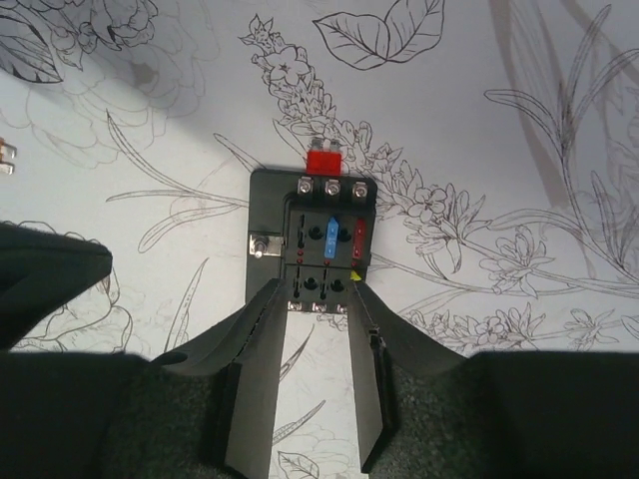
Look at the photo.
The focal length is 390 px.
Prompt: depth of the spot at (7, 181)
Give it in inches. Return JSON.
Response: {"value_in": 8.4}

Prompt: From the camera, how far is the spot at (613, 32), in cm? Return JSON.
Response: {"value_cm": 20.1}

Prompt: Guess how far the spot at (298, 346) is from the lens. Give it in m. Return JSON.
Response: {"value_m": 0.259}

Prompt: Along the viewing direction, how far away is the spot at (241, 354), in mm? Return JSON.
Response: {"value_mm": 78}

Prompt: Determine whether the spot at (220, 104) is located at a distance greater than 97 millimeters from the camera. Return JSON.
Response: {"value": true}

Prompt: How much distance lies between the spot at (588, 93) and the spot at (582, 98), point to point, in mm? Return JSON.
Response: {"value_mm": 4}

